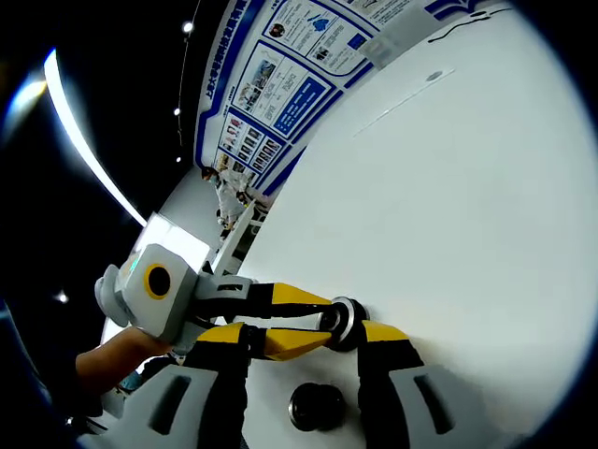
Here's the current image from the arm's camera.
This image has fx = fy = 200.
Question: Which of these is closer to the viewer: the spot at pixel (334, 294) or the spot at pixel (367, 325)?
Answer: spot at pixel (367, 325)

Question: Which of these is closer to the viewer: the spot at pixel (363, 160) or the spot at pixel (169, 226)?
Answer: spot at pixel (363, 160)

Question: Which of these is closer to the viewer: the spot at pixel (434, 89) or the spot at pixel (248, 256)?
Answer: spot at pixel (434, 89)

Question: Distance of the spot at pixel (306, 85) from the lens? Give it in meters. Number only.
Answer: 1.801

